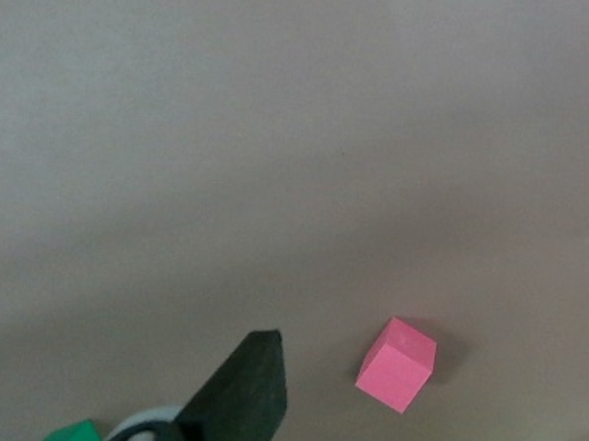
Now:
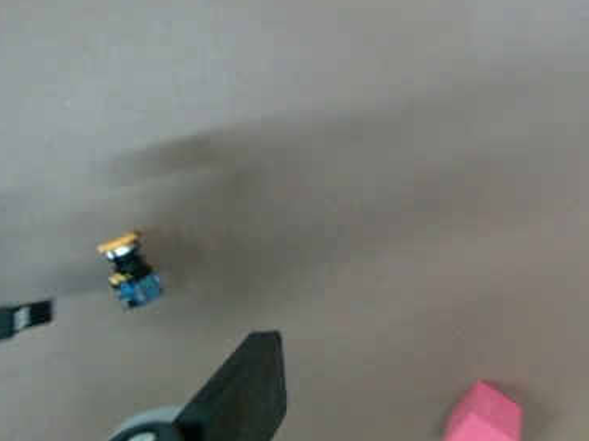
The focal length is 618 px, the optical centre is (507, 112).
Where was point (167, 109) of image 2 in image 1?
[60, 51]
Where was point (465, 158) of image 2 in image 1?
[373, 92]
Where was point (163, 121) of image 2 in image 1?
[55, 64]
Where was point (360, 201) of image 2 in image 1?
[268, 140]
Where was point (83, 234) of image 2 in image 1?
out of view
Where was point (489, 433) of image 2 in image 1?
[404, 365]
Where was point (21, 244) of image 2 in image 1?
out of view
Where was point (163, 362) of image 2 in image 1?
[59, 322]
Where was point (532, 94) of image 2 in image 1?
[437, 27]
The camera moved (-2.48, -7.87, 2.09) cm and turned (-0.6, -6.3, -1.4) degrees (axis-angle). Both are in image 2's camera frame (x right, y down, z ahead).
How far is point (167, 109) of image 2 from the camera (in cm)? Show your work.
Match in image 1: (60, 51)
Lens distortion: small
Corrected for the turn = (60, 51) rotated by (0.6, 6.3, 1.4) degrees = (157, 39)
Disparity in y = 39 - 109 = -70 px
Pixels from centre = 39 - 112 = -73 px
Depth = (focal length · move down - pixels from centre · move ahead) / disparity = (618 · (-7.87) - (-73) · 2.09) / (-70) = (-4863.66 - (-152.57)) / (-70) = -4711.09 / (-70) = 67.3 cm
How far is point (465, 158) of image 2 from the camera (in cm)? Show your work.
Match in image 1: (373, 92)
Lens distortion: small
Corrected for the turn = (373, 92) rotated by (0.6, 6.3, 1.4) degrees = (443, 84)
Disparity in y = 84 - 158 = -74 px
Pixels from centre = 84 - 112 = -28 px
Depth = (focal length · move down - pixels from centre · move ahead) / disparity = (618 · (-7.87) - (-28) · 2.09) / (-74) = (-4863.66 - (-58.52)) / (-74) = -4805.14 / (-74) = 64.9 cm
